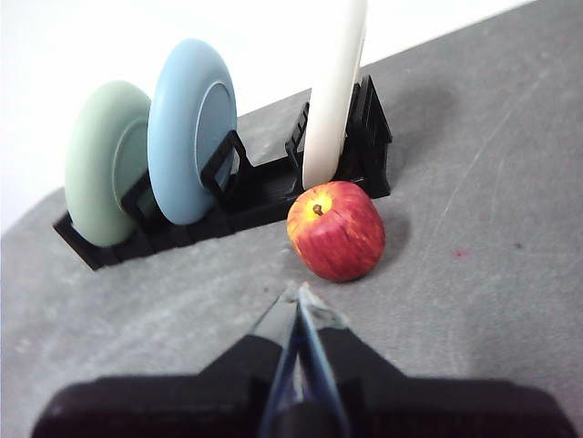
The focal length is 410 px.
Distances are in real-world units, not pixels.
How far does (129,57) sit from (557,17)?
71.0 cm

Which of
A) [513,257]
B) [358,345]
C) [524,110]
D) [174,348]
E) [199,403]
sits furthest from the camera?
[524,110]

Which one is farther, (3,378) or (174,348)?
(3,378)

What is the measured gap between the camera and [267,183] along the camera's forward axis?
513mm

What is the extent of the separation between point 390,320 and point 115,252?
1.258 feet

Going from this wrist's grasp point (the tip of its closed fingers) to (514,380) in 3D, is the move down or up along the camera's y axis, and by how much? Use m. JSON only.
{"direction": "down", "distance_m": 0.057}

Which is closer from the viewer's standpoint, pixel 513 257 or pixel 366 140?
pixel 513 257

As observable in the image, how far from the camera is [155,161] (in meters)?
0.370

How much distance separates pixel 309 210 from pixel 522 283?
14.6 centimetres

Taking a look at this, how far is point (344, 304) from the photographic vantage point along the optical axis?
0.303 metres

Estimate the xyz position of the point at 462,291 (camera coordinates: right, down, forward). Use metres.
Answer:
(0.105, 0.048, 0.266)

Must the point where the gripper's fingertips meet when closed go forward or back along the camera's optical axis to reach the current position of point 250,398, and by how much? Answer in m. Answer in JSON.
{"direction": "back", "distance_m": 0.077}

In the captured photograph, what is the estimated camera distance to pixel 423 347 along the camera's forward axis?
0.247 m

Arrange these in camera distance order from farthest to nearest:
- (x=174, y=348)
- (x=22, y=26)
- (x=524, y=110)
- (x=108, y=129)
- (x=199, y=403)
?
(x=22, y=26) → (x=108, y=129) → (x=524, y=110) → (x=174, y=348) → (x=199, y=403)

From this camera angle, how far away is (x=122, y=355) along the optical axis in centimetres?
37.3

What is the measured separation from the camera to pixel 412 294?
0.282 meters

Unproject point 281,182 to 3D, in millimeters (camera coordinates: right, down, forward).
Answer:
(-21, -42, 500)

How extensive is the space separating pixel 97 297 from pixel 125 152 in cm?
17.2

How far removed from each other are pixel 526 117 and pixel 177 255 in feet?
1.286

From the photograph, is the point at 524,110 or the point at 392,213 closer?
the point at 392,213

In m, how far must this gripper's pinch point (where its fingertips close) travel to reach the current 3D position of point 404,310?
0.162

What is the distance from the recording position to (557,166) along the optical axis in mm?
318

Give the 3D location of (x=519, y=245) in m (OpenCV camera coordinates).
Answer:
(0.147, 0.018, 0.276)

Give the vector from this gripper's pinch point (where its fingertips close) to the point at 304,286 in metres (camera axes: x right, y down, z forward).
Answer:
(0.005, 0.031, 0.205)

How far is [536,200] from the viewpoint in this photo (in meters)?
0.300

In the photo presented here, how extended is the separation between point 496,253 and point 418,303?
0.063 metres

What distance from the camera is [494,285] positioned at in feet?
0.852
